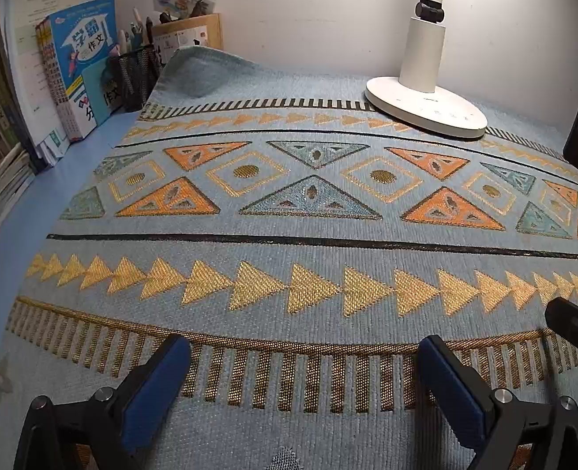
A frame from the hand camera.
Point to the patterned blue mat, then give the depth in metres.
column 305, row 229, 0.150 m
